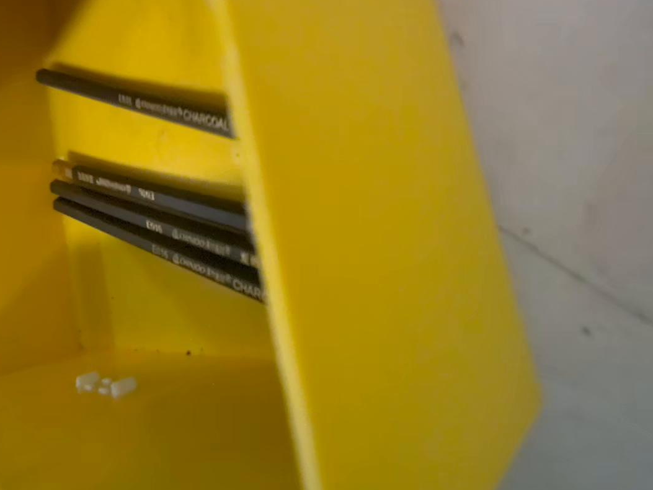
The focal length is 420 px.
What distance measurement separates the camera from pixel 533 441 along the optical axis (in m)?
0.091

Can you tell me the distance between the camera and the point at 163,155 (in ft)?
0.423

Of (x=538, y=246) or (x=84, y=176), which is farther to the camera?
(x=84, y=176)

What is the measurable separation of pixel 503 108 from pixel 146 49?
4.23 inches

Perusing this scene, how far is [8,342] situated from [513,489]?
6.60 inches

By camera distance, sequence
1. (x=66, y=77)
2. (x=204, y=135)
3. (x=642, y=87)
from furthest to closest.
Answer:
1. (x=66, y=77)
2. (x=204, y=135)
3. (x=642, y=87)

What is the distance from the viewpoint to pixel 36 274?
0.515ft

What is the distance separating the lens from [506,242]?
0.087 metres

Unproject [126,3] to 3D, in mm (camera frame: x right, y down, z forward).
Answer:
(-70, -80, 128)

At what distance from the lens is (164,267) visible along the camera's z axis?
0.136 metres

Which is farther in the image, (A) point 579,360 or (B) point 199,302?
(B) point 199,302

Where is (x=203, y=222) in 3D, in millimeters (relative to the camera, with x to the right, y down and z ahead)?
(-36, -6, 118)

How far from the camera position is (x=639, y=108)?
0.246 feet

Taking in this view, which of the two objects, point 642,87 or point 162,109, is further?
point 162,109

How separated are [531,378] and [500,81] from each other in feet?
0.160

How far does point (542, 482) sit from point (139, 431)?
0.075 m

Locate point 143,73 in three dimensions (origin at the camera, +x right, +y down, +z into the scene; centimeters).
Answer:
(-6.2, -5.5, 12.8)

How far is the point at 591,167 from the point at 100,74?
0.150m

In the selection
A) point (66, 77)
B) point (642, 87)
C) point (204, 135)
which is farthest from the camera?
point (66, 77)

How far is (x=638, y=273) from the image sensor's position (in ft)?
0.259

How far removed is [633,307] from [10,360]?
187 millimetres

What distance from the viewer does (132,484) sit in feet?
0.230

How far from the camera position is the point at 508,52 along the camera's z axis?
0.082 meters
